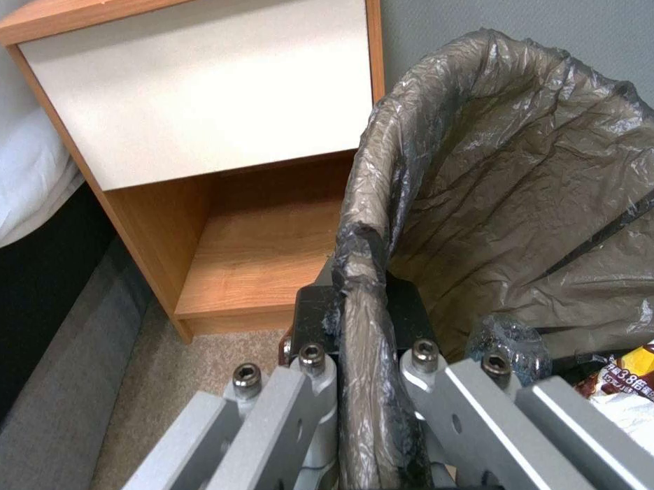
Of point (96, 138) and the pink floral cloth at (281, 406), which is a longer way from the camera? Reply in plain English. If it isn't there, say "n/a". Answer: n/a
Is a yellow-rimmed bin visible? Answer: no
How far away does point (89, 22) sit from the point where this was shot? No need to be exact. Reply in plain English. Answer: It's 0.32 m away.
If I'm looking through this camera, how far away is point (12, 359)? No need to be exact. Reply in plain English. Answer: Roughly 0.37 m.
